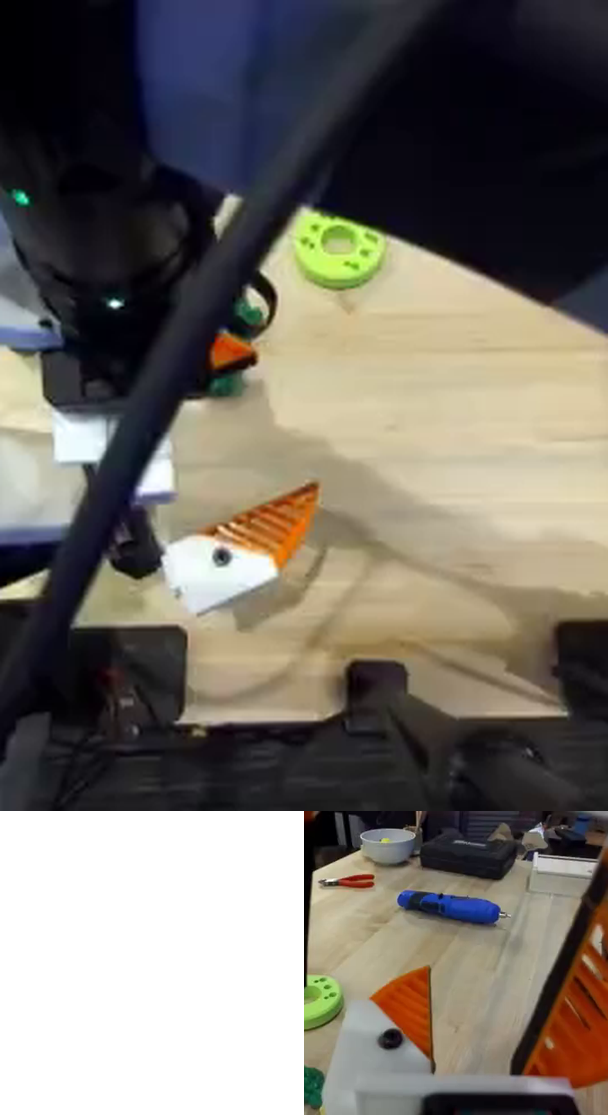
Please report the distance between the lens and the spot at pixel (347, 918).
roughly 23.4 in

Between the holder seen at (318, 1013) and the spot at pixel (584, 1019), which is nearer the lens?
the spot at pixel (584, 1019)

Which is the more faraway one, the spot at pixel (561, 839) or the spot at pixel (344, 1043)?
the spot at pixel (561, 839)

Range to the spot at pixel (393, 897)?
roughly 26.9 in

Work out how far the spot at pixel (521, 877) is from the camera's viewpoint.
roughly 32.5 in

